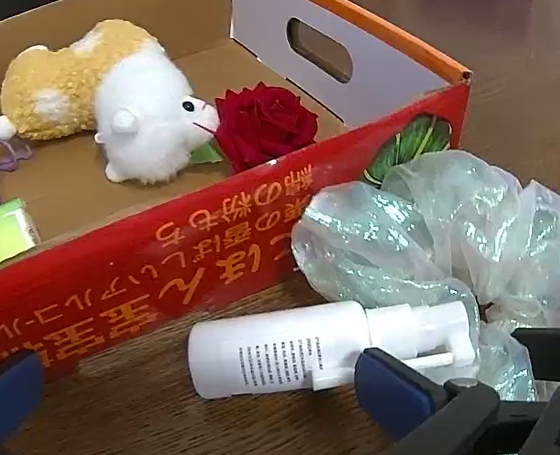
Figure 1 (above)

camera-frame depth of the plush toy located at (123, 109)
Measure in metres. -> Somewhere near 0.234 meters.
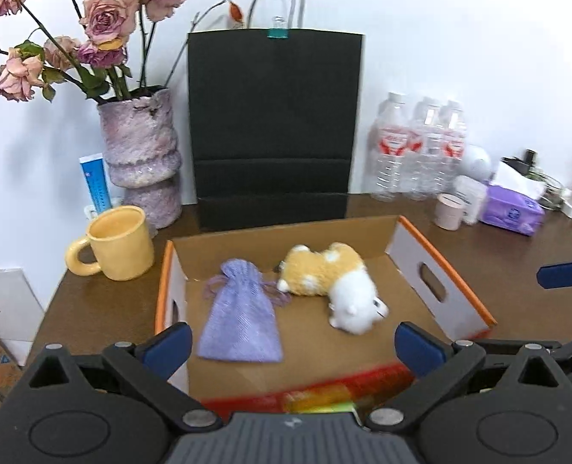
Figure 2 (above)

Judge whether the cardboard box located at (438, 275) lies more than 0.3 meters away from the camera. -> yes
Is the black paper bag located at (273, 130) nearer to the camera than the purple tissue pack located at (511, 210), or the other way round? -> It looks like the black paper bag is nearer.
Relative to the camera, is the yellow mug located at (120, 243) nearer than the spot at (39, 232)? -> yes
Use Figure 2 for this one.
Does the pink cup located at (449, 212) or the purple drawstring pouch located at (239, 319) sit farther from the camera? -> The pink cup is further away.
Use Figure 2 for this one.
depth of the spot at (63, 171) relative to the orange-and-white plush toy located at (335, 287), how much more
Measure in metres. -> About 0.191 meters.
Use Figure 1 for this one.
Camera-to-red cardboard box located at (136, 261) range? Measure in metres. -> Its depth is about 0.163 meters.
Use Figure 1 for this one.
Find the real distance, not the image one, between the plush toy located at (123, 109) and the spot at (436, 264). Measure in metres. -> Roughly 0.158 meters in a straight line.
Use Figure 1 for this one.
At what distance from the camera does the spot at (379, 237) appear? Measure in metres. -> Close to 0.179 meters.
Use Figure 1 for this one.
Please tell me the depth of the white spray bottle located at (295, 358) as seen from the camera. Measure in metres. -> I'd estimate 0.162 meters.
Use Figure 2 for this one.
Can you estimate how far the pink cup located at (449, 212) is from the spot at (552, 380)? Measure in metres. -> About 0.536 meters apart.
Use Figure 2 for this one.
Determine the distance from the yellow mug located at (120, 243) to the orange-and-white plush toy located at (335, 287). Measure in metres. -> About 0.292 meters, straight-line.
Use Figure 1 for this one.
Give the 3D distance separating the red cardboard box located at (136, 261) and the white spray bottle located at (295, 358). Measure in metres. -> It comes to 0.060 meters.
